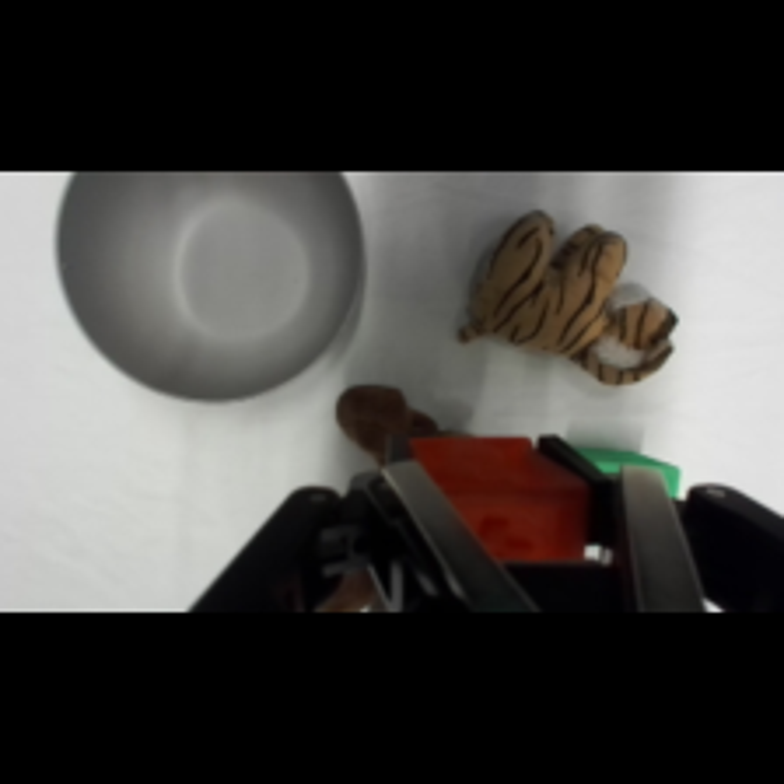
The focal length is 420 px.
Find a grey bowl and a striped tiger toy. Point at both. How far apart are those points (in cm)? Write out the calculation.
Grey bowl: pixel (194, 285), depth ~ 30.0 cm
Striped tiger toy: pixel (572, 302), depth ~ 25.1 cm
Difference across the image ~ 24.9 cm
Depth difference = 30.0 - 25.1 = 4.9 cm
Straight-line distance = sqrt(difference across the image**2 + depth difference**2) = sqrt(24.9**2 + 4.9**2) = 25.4 cm
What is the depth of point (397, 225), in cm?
30.5
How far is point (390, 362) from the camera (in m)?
0.31
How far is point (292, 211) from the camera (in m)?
0.30
